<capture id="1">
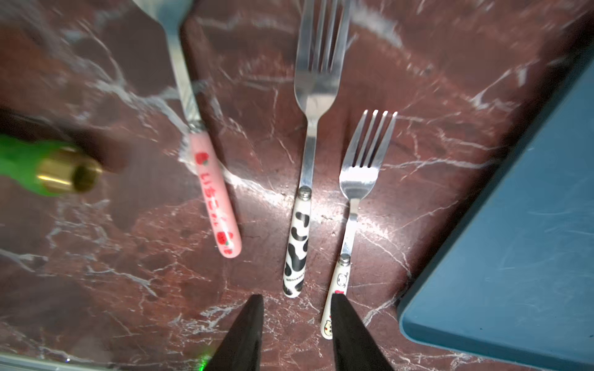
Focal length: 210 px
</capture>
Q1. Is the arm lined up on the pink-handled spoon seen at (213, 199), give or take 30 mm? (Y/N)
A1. N

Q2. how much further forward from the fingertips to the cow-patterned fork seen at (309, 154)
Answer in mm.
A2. Along the tool axis, the cow-patterned fork seen at (309, 154) sits beyond the tool tip by 56 mm.

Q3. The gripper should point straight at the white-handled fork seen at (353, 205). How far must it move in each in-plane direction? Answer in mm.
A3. Before approaching the white-handled fork seen at (353, 205), the arm must first move 37 mm right and 15 mm up.

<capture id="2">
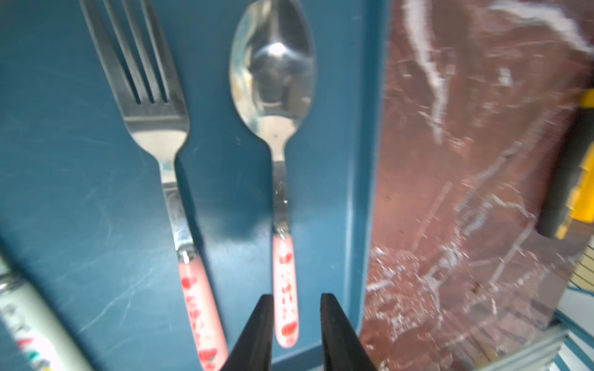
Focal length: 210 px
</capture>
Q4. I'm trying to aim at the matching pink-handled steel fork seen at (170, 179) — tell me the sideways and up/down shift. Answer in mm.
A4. The gripper is lined up with the matching pink-handled steel fork seen at (170, 179) once it moves 56 mm left and 48 mm up.

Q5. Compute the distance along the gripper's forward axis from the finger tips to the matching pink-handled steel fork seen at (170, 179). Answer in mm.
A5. Projected onto the approach axis, the distance from the fingertips to the matching pink-handled steel fork seen at (170, 179) comes to 21 mm.

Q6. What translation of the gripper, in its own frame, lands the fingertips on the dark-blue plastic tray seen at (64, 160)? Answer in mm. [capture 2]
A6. My fingers reach the dark-blue plastic tray seen at (64, 160) once I move 92 mm left, 59 mm up and 15 mm forward.

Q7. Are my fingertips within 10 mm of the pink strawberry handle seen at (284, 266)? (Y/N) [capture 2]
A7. N

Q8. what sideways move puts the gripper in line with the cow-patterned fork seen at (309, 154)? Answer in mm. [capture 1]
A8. Taken left-right from the claw, the cow-patterned fork seen at (309, 154) is located 7 mm right.

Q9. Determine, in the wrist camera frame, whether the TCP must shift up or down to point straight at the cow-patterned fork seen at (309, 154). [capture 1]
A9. In the gripper's camera frame, the direction toward the cow-patterned fork seen at (309, 154) is up.

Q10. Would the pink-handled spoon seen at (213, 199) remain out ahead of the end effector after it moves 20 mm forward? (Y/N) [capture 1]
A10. Y

